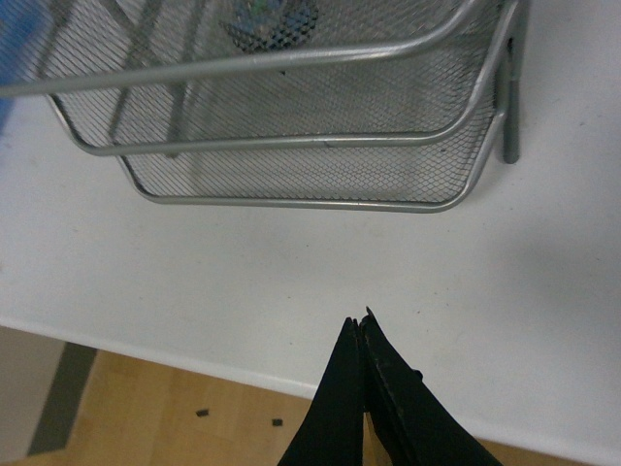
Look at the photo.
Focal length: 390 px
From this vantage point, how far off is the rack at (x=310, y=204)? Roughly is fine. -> 10 in
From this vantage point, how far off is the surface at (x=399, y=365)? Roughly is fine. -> 3 in
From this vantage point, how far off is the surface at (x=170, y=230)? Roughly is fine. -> 12 in
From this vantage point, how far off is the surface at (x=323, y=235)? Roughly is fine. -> 10 in
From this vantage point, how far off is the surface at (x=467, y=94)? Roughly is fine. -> 8 in
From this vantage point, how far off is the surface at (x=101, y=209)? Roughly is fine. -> 13 in
